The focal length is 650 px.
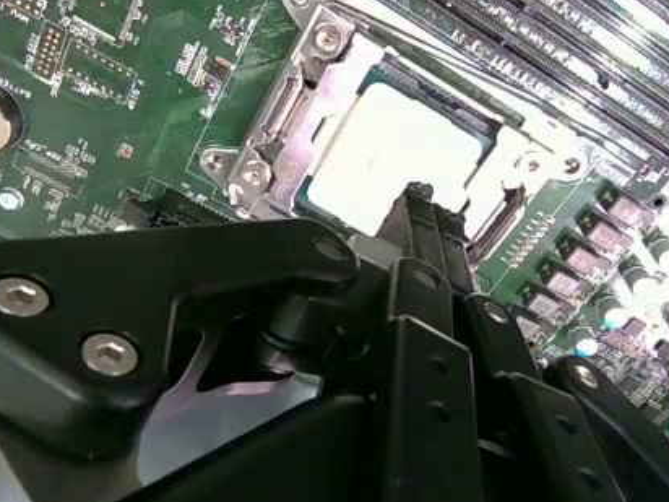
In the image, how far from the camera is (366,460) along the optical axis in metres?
0.076

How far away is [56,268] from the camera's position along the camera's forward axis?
3.13 inches

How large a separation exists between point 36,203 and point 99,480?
16.7cm

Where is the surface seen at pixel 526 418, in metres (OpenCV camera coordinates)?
(0.027, 0.024, 0.089)

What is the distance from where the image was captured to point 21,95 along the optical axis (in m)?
0.198

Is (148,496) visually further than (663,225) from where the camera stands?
No

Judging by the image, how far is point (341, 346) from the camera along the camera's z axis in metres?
0.109

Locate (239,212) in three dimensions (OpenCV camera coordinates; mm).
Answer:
(-30, -12, 206)

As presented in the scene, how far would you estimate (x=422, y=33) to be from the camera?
0.583 feet

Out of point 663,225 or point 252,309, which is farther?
point 663,225

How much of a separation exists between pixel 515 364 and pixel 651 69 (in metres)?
0.115

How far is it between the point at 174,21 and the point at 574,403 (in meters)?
0.148

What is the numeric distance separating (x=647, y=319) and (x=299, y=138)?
13.6 cm

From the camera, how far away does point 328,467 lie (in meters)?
0.074

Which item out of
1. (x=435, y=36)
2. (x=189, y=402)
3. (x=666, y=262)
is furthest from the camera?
(x=666, y=262)

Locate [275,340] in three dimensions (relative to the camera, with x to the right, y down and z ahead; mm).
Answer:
(-10, 15, 107)

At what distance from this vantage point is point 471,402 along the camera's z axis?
8.6 cm

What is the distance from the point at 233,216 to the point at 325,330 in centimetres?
11.1

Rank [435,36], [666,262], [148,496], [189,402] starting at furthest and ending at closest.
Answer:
[666,262], [435,36], [189,402], [148,496]

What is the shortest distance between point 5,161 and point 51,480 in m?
0.167

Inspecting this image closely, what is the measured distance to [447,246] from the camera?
0.142m

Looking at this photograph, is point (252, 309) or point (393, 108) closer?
point (252, 309)

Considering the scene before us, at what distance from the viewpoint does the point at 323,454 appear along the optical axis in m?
0.076
